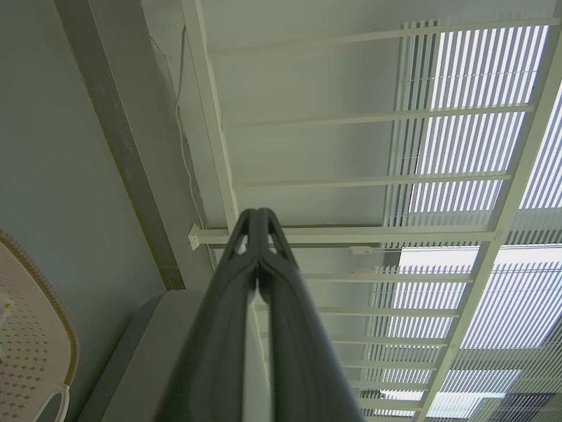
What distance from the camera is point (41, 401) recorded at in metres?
0.33

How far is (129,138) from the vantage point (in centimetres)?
62.4

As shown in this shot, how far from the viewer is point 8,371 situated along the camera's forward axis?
35.2 cm

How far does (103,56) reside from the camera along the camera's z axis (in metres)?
0.53

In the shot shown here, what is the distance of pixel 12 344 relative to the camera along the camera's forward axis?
36.4 centimetres

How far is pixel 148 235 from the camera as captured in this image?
2.580 feet

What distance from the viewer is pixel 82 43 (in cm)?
51.1

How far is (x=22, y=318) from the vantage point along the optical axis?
353 mm

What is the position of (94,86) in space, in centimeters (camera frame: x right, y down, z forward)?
(-40.1, -27.0, 55.7)

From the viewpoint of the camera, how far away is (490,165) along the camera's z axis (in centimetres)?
82.7

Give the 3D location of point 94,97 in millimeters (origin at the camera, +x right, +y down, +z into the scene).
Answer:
(-409, -250, 569)

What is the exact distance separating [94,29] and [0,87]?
0.716 feet

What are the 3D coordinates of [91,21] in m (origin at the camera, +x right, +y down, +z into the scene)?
(-0.368, -0.371, 0.491)
